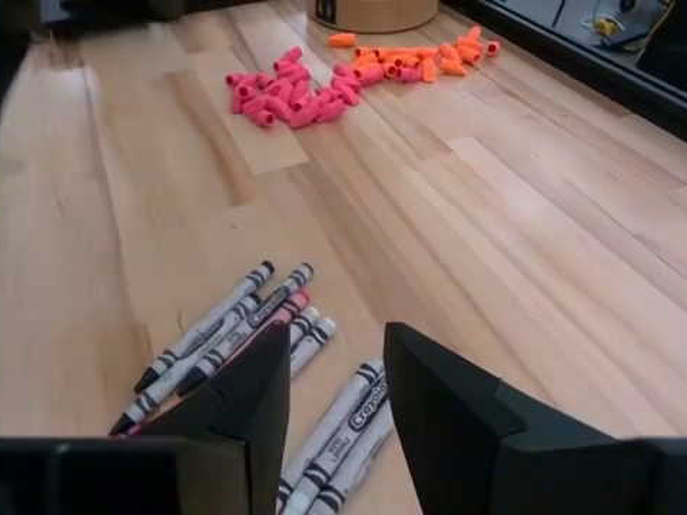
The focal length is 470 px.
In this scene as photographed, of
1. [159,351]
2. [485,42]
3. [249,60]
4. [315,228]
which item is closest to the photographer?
[159,351]

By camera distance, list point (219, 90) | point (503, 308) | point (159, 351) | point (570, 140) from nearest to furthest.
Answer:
point (159, 351), point (503, 308), point (570, 140), point (219, 90)

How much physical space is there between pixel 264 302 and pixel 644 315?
0.621 ft

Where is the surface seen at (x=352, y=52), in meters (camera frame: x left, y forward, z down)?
(-0.008, 0.438, -0.192)

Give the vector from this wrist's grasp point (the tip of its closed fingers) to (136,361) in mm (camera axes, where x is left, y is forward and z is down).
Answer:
(97, 99, 29)

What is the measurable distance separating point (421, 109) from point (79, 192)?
0.26 m

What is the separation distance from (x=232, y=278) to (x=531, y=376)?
0.502ft

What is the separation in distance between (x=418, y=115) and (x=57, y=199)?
10.45 inches

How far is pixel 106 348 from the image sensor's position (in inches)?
8.36

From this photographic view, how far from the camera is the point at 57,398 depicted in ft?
0.64

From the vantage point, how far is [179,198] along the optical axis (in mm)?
290

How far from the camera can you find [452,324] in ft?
0.77

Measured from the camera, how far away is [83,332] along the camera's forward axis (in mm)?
218

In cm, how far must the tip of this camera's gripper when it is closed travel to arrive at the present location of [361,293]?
13.5

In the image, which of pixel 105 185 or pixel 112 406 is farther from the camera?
pixel 105 185

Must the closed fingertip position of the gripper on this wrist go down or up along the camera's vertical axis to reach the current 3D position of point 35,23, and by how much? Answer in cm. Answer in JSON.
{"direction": "up", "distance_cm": 11.7}

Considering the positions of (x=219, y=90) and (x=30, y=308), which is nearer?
(x=30, y=308)

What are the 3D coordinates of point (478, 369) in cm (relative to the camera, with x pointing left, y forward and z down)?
(-2.3, 8.3, 1.9)

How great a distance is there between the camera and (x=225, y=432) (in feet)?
0.19

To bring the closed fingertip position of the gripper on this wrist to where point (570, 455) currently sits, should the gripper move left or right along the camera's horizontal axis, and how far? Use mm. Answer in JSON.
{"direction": "right", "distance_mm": 23}

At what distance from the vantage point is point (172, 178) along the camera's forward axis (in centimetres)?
30.3

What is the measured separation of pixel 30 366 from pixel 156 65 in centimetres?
31.4

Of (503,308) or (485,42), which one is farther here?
(485,42)

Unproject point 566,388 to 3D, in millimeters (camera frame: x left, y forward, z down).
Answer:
(-97, 213, 58)

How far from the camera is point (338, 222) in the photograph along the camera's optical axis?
0.919ft

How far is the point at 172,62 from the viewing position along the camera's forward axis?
0.42m

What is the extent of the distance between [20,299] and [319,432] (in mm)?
172
